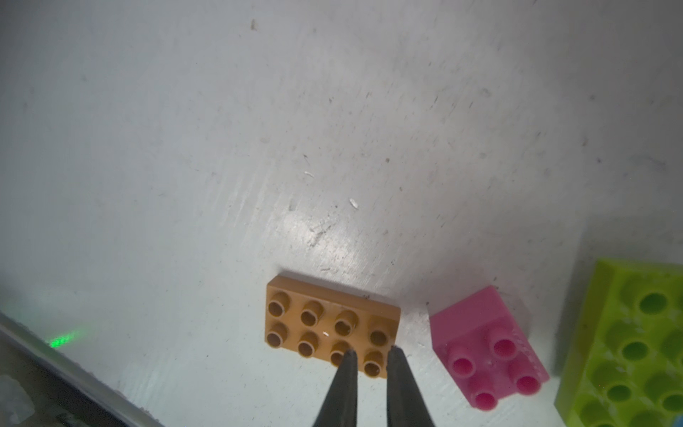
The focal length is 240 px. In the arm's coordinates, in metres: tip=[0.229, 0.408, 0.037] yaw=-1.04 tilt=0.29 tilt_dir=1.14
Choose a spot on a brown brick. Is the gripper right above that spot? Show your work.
Brown brick: pixel (331, 325)
Where the gripper would land: (364, 332)
Offset right in the image ≈ -0.016 m
Offset up in the image ≈ 0.001 m
Image right, in the arm's axes = (cos(yaw), sin(yaw)) = (cos(-1.04), sin(-1.04)) = (0.506, -0.862)
Image up, in the arm's axes = (-sin(yaw), cos(yaw)) = (0.862, 0.506)
Move = offset right · image right + offset up · image up = -0.016 · (0.506, -0.862) + 0.001 · (0.862, 0.506) = (-0.007, 0.014) m
Target = tip + move = (0.229, 0.408) + (-0.007, 0.014) = (0.222, 0.422) m
Length of the move = √((-0.007)² + 0.014²) = 0.016 m
Lined up (within 0.02 m)? 0.016 < 0.02, so yes
